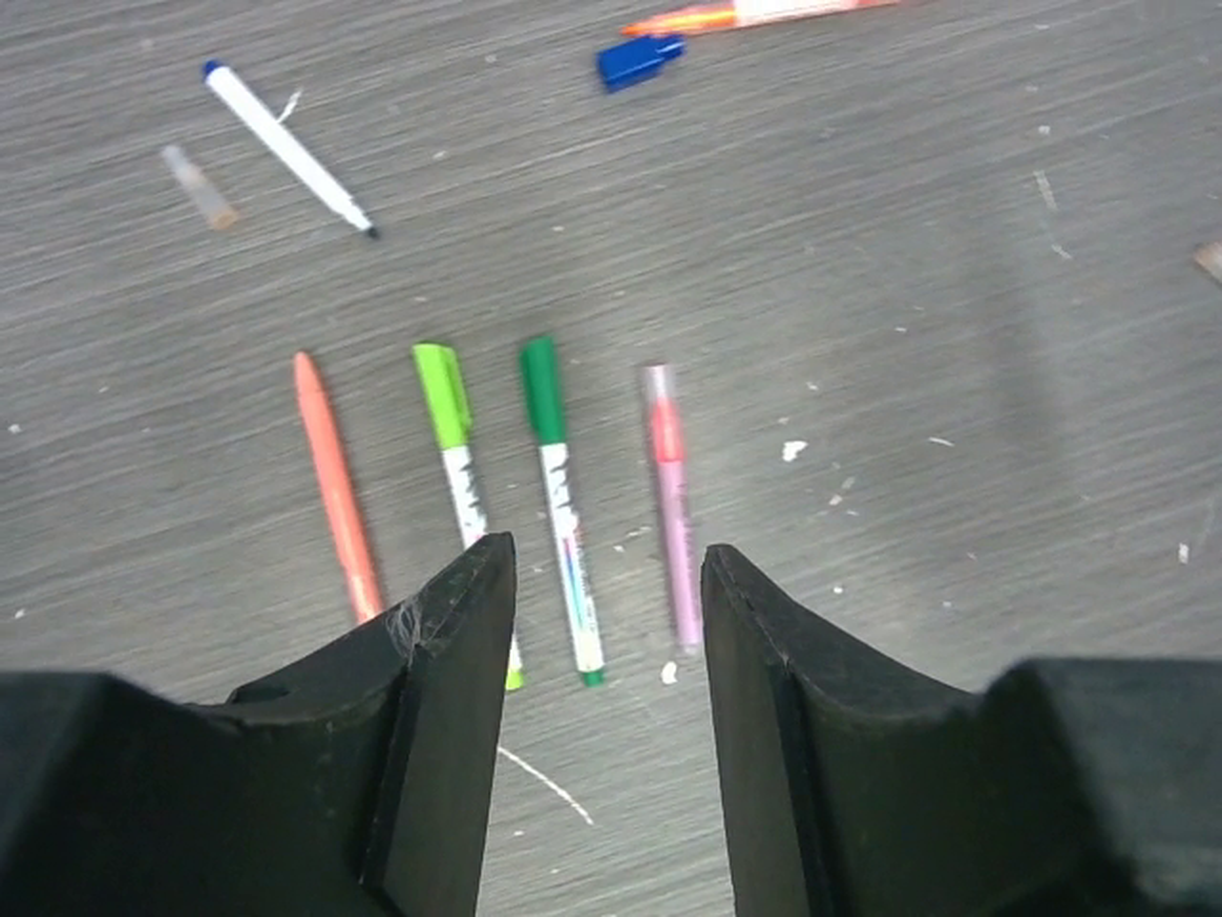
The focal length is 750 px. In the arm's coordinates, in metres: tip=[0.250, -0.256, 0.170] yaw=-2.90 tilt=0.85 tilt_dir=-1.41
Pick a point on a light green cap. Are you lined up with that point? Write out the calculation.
Light green cap: pixel (440, 371)
Where the gripper would land, going straight down: (571, 490)
Error right in the picture ≈ -0.051 m
Error up in the picture ≈ 0.045 m
Picture right, in the arm's axes = (cos(yaw), sin(yaw)) = (cos(-2.90), sin(-2.90)) = (-0.971, -0.239)
Picture up, in the arm's axes = (-sin(yaw), cos(yaw)) = (0.239, -0.971)
Move = error right * picture right + error up * picture up = -0.051 * (-0.971, -0.239) + 0.045 * (0.239, -0.971) = (0.060, -0.032) m
New position = tip + move = (0.250, -0.256) + (0.060, -0.032) = (0.310, -0.288) m
Length of the move = sqrt(0.060^2 + (-0.032)^2) = 0.068 m
Lined up (within 0.02 m)? 0.068 >= 0.02, so no
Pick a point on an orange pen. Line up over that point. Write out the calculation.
Orange pen: pixel (312, 396)
Where the gripper would land, going straight down: (571, 490)
Error right in the picture ≈ -0.100 m
Error up in the picture ≈ 0.035 m
Picture right, in the arm's axes = (cos(yaw), sin(yaw)) = (cos(-2.90), sin(-2.90)) = (-0.971, -0.239)
Picture up, in the arm's axes = (-sin(yaw), cos(yaw)) = (0.239, -0.971)
Move = error right * picture right + error up * picture up = -0.100 * (-0.971, -0.239) + 0.035 * (0.239, -0.971) = (0.105, -0.010) m
New position = tip + move = (0.250, -0.256) + (0.105, -0.010) = (0.355, -0.266) m
Length of the move = sqrt(0.105^2 + (-0.010)^2) = 0.105 m
Lined up already (within 0.02 m)? 0.105 >= 0.02, so no
